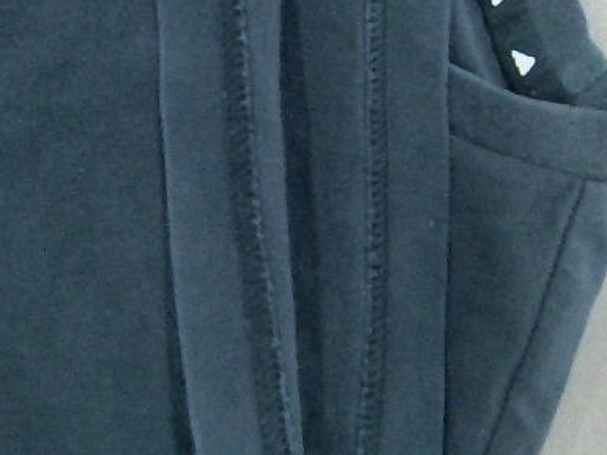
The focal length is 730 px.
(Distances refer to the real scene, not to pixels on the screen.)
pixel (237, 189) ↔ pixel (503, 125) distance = 0.064 meters
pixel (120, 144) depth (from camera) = 0.170 meters
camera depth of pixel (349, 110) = 0.172 meters
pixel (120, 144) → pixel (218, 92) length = 0.026 meters
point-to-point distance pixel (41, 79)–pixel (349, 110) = 0.073 meters
